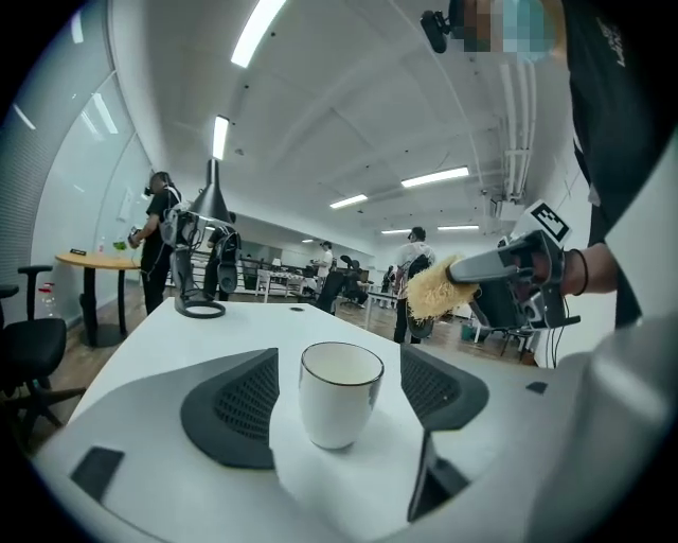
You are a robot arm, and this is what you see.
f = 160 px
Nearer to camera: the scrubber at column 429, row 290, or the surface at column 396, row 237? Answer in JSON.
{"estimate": "scrubber at column 429, row 290"}
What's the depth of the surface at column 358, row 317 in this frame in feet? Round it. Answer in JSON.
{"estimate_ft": 13}
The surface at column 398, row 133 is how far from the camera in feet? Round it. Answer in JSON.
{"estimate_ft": 8}
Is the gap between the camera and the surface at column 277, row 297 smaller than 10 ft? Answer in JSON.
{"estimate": false}
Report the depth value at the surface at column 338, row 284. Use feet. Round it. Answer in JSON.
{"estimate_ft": 6}
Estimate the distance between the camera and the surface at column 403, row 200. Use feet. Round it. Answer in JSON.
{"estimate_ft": 15}
